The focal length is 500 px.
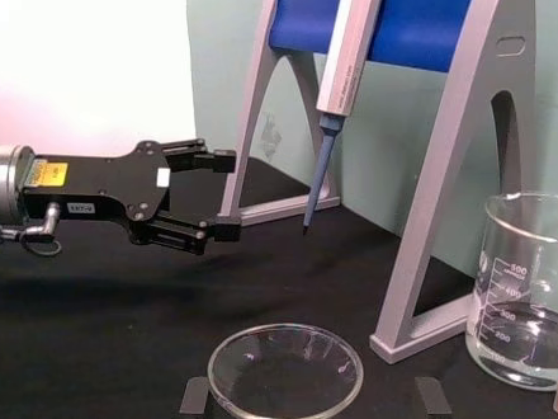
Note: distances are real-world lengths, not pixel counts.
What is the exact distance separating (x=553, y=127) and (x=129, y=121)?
2.854 feet

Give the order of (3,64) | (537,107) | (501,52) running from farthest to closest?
(3,64), (537,107), (501,52)

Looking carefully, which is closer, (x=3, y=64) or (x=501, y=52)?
(x=501, y=52)

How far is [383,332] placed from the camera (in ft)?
1.22

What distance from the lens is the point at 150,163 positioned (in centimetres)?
37.2

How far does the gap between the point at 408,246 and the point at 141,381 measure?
211 millimetres

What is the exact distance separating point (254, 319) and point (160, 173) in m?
0.15

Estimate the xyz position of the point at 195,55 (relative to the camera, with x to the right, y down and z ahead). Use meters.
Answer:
(-0.169, -0.314, 1.036)

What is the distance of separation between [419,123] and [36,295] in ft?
1.34

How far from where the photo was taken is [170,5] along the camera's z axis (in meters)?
1.02

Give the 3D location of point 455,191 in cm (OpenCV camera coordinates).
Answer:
(17.4, -1.8, 48.9)

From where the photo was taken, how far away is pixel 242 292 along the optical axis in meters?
0.46

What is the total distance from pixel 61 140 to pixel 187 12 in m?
0.36

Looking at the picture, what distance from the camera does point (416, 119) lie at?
1.715ft

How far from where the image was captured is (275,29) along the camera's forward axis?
1.724 feet

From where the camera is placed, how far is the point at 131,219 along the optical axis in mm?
332

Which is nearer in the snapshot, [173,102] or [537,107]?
[537,107]

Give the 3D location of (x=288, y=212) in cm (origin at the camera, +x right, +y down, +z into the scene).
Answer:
(1.2, 0.4, 62.9)

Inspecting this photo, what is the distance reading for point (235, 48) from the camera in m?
0.87

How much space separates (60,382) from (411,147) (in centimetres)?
39.9

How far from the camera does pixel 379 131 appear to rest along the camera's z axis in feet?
1.89

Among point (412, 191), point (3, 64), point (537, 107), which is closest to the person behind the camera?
point (537, 107)

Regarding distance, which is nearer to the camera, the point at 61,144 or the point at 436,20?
the point at 436,20
